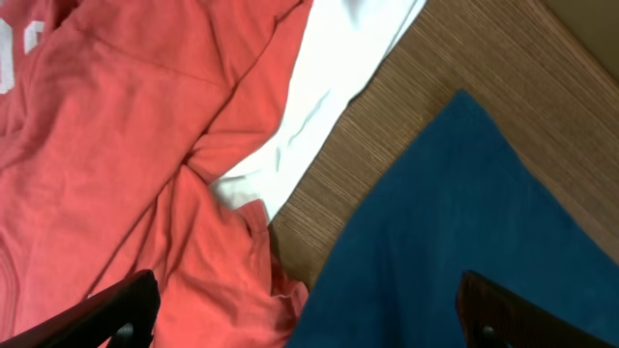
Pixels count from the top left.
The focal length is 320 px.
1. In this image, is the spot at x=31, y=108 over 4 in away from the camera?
Yes
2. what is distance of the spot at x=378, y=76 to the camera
Around 0.256 m
